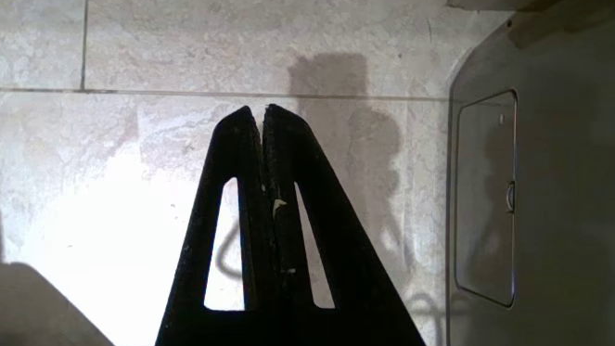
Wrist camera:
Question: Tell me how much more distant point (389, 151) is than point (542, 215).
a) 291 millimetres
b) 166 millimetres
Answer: b)

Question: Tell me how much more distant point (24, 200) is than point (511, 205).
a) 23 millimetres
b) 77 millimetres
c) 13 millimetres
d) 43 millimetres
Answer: b)

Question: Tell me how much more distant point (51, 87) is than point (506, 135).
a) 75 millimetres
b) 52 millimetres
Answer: a)

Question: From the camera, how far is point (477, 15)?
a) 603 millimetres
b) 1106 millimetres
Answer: a)

